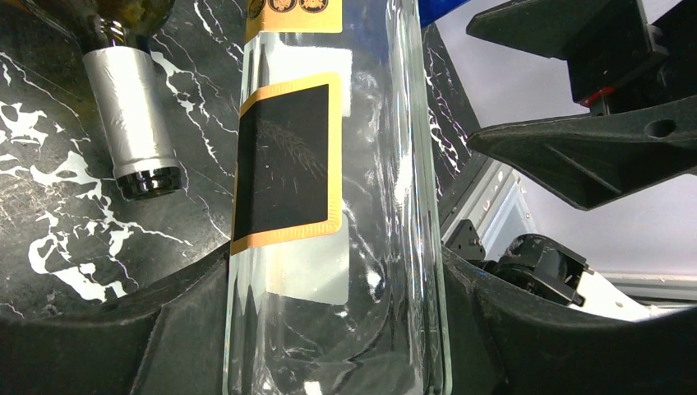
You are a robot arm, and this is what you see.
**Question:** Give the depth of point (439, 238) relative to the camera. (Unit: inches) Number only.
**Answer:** 4.2

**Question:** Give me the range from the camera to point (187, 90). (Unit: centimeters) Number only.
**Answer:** 27.3

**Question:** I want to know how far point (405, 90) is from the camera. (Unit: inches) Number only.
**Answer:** 4.4

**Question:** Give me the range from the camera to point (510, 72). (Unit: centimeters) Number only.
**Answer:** 53.4

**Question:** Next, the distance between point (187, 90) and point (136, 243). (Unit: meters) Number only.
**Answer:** 0.120

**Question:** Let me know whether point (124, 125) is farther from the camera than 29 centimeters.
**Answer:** No

